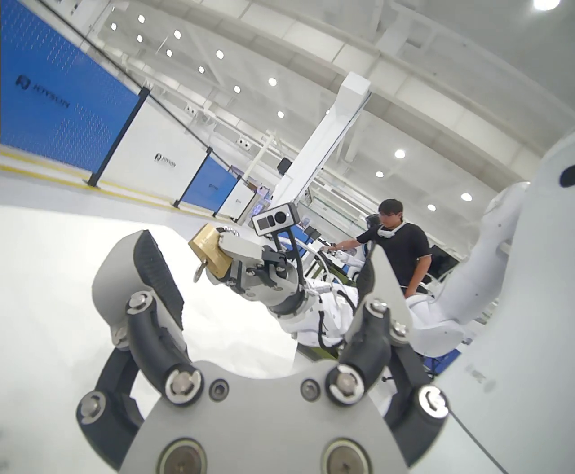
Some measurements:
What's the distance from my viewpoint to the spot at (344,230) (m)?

5.483 meters

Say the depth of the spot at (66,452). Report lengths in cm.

14.8 centimeters

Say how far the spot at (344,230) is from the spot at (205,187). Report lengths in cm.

353.5 centimeters

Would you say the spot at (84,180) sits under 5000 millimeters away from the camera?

Yes

